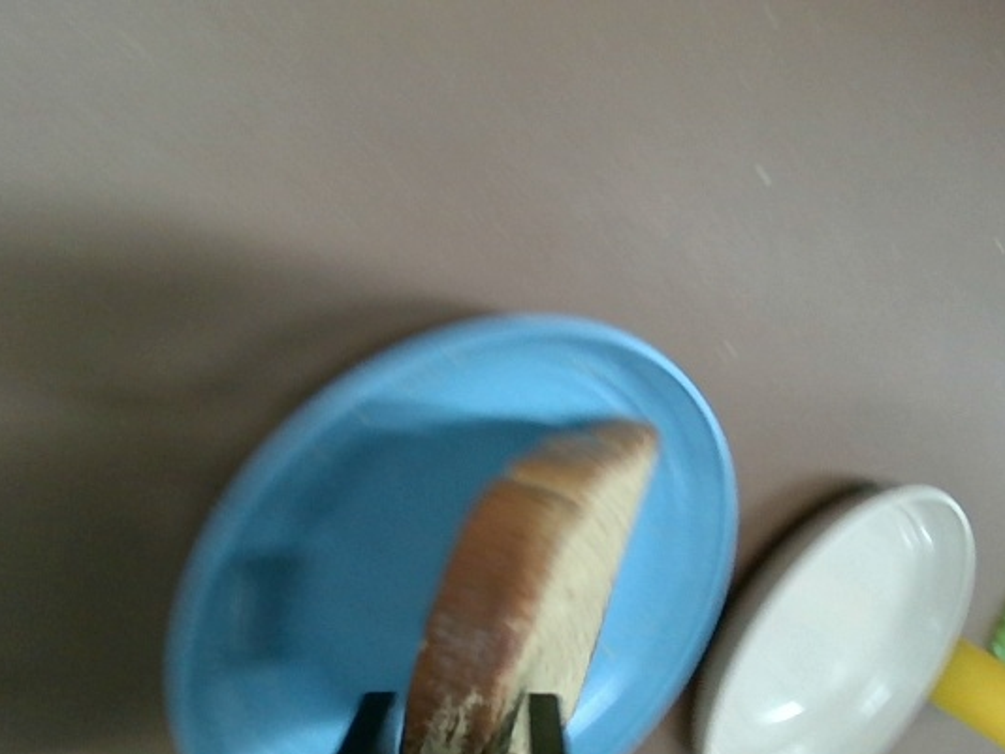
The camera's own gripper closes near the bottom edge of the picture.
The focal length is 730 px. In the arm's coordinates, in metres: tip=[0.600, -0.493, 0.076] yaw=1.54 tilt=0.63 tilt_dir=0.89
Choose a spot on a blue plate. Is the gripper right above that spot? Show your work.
Blue plate: at (322, 549)
Spot straight below the gripper: (460, 734)
Error right in the picture ≈ -0.006 m
Error up in the picture ≈ 0.011 m
Picture right, in the arm's axes = (cos(yaw), sin(yaw)) = (cos(1.54), sin(1.54)) = (0.031, 1.000)
Picture up, in the arm's axes = (-sin(yaw), cos(yaw)) = (-1.000, 0.031)
Move = error right × picture right + error up × picture up = -0.006 × (0.031, 1.000) + 0.011 × (-1.000, 0.031) = (-0.011, -0.006) m
New position = tip + move = (0.600, -0.493) + (-0.011, -0.006) = (0.589, -0.499) m
Distance to move = √((-0.011)² + (-0.006)²) = 0.013 m
Lined up (within 0.02 m)? 0.013 < 0.02, so yes
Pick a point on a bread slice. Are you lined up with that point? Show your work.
Bread slice: at (527, 581)
Spot straight below the gripper: (460, 734)
Error right in the picture ≈ 0.013 m
Error up in the picture ≈ 0.043 m
Picture right, in the arm's axes = (cos(yaw), sin(yaw)) = (cos(1.54), sin(1.54)) = (0.031, 1.000)
Picture up, in the arm's axes = (-sin(yaw), cos(yaw)) = (-1.000, 0.031)
Move = error right × picture right + error up × picture up = 0.013 × (0.031, 1.000) + 0.043 × (-1.000, 0.031) = (-0.043, 0.014) m
New position = tip + move = (0.600, -0.493) + (-0.043, 0.014) = (0.557, -0.479) m
Distance to move = √((-0.043)² + 0.014²) = 0.045 m
Lined up (within 0.02 m)? 0.045 ≥ 0.02, so no
